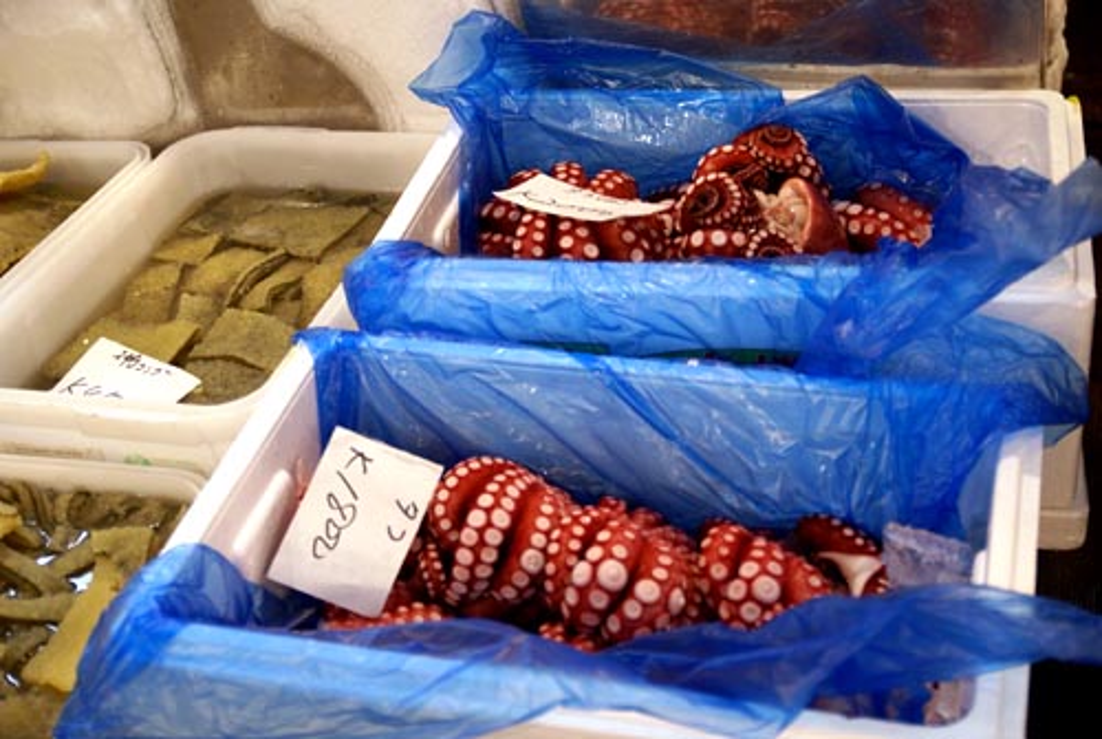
The handwritten price tag at (x=355, y=523) — how long is it, in centimeters? Answer in a sentence. -> The estimated length of the handwritten price tag at (x=355, y=523) is 11 centimetres.
How much length does the octopus at (x=604, y=565) have, in centimeters? Answer in a sentence. -> Lengthwise, the octopus at (x=604, y=565) comes in at around 35 centimetres.
Does the width of the handwritten price tag at (x=355, y=523) exceed 4 centimetres? (Y/N) -> Y.
What's the depth of the handwritten price tag at (x=355, y=523) in this frame, in centimeters? Answer in a sentence. -> From where the picture was taken, the handwritten price tag at (x=355, y=523) is about 116 centimetres away.
